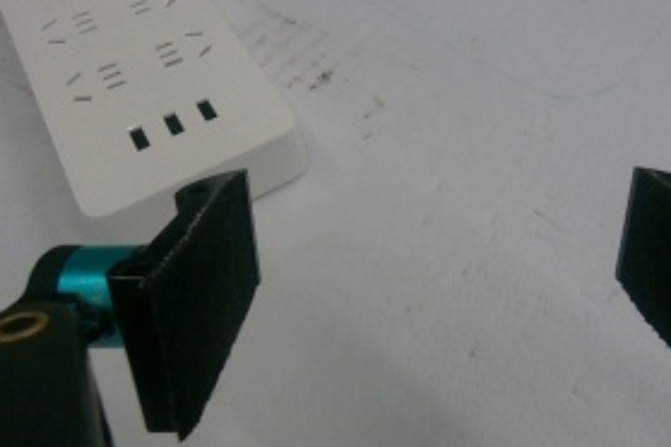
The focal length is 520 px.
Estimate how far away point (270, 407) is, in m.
0.179
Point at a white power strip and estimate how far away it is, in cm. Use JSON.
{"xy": [164, 106], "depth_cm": 21.2}
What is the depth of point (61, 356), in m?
0.063
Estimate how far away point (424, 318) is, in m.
0.196
